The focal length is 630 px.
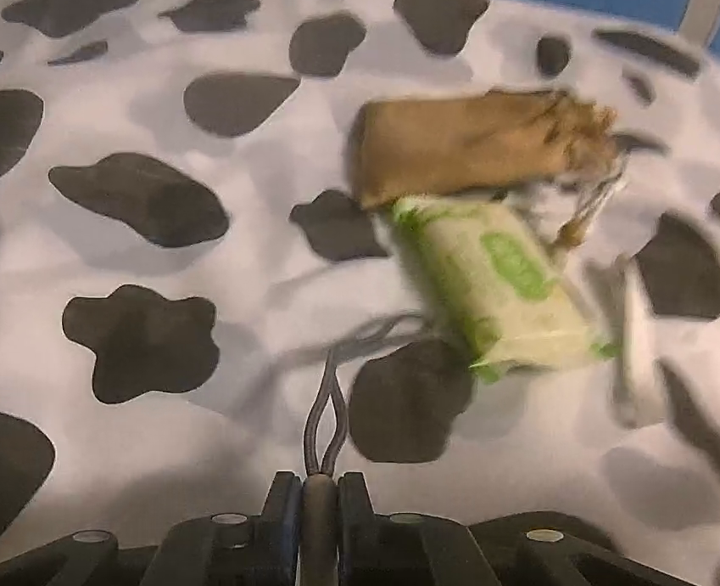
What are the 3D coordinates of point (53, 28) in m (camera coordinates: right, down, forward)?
(-0.210, -0.190, 0.378)

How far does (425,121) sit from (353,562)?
273 mm

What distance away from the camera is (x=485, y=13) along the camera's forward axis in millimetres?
456

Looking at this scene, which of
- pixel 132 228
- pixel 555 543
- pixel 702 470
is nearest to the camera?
pixel 555 543

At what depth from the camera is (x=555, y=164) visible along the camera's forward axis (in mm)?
299

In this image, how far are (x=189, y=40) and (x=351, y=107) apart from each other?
10.9cm

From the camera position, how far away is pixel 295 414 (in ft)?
0.725

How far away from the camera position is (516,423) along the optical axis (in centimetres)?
23.6

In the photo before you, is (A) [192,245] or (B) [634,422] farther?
(A) [192,245]

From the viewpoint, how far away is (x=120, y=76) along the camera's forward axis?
31.3 centimetres

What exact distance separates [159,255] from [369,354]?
0.100m

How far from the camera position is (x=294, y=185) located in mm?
307

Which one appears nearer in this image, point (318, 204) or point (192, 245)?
point (192, 245)

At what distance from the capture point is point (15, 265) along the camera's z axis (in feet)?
0.764

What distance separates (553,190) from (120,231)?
232 millimetres

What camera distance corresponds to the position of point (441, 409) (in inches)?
9.29

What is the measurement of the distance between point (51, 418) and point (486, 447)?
0.158m

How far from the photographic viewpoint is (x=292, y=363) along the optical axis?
235mm

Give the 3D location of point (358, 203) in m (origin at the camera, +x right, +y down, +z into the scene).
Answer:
(-0.001, -0.044, 0.306)

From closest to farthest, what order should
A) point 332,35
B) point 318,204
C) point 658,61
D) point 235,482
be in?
point 235,482
point 318,204
point 332,35
point 658,61

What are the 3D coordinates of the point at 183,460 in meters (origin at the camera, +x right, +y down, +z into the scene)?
(-0.058, 0.055, 0.197)

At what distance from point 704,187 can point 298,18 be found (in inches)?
11.50

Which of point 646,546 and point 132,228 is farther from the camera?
point 132,228
